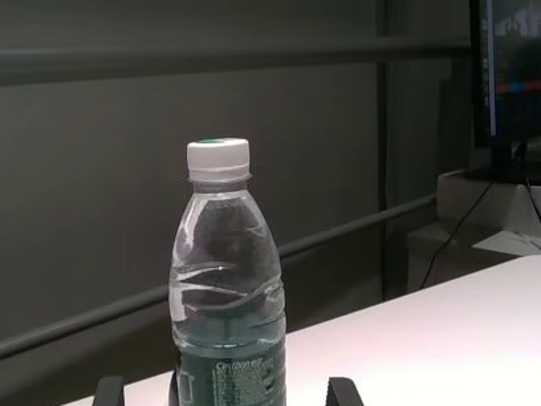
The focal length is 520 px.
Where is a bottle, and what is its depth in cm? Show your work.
Position in the image: (230, 332)
Edges: (170, 313), (284, 312)
Apparent span = √((284 - 170)² + (313 - 312)²) = 114 px
Actual span ≈ 6.2 cm
Distance = focal length · actual span / apparent span = 520 · 6.2 / 114 = 28.3 cm
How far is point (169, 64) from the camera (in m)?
0.722
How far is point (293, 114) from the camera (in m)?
1.103
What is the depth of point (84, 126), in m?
0.839
